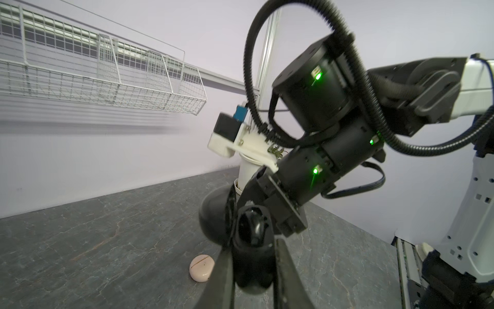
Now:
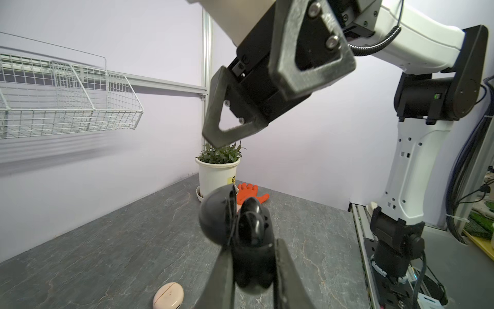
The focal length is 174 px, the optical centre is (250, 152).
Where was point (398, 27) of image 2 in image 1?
moved
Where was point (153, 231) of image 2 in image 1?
[194, 207]
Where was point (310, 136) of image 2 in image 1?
hidden
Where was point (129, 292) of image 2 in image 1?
[171, 251]
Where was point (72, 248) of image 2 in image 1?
[134, 203]
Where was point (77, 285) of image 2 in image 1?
[135, 232]
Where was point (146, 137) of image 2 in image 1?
[201, 124]
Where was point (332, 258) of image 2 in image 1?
[365, 287]
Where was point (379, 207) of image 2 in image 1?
[437, 252]
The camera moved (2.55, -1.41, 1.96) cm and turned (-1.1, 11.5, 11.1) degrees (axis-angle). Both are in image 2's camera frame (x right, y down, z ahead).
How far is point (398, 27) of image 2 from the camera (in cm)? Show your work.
Match in image 1: it moved, so can't triangulate
Depth by eye ≈ 23.3 cm
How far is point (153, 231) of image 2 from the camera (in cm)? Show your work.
Match in image 1: (194, 207)
Lens distortion: small
With the camera's turn undone = (194, 207) rotated by (1.1, -11.5, -11.1) degrees = (166, 222)
Shift in x = 166 − 153 = 13 px
Pixels from centre = 166 − 250 = -84 px
Depth = (focal length × move right − pixels from centre × move ahead) ÷ shift = (174 × 2.55 − (-84) × 1.96) ÷ 13 = (443.7 − (-164.64)) ÷ 13 = 608.34 ÷ 13 = 46.8 cm
